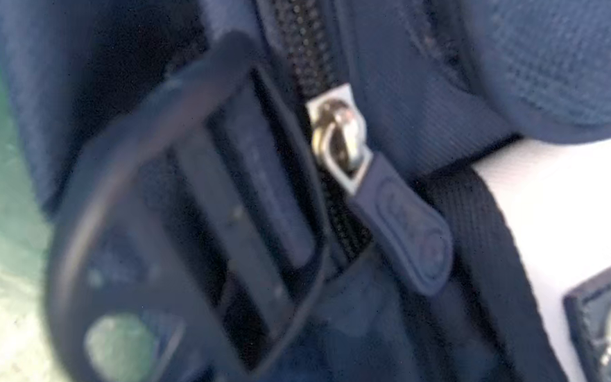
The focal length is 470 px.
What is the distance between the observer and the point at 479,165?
0.10 metres

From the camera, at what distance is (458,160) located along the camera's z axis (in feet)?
0.34

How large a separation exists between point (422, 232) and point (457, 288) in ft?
0.06

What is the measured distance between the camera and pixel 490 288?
105mm

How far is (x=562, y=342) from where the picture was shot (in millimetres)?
109

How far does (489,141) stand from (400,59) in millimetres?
30

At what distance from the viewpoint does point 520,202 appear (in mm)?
104

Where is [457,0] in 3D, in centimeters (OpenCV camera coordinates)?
(2.6, -3.1, 8.1)

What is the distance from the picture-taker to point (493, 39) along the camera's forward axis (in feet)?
0.28

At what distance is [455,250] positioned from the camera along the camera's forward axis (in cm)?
10.4

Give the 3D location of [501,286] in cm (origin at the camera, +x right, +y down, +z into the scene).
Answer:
(4.3, 1.9, 10.5)

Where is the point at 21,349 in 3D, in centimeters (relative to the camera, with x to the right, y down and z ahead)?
(-7.0, 3.6, 11.4)

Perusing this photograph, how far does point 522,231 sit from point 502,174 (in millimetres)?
13

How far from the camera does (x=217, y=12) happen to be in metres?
0.08

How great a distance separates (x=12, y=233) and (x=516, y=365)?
0.12 m

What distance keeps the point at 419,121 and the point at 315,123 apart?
0.086 ft

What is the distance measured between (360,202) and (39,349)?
0.09 m

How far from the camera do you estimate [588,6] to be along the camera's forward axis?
0.288 ft
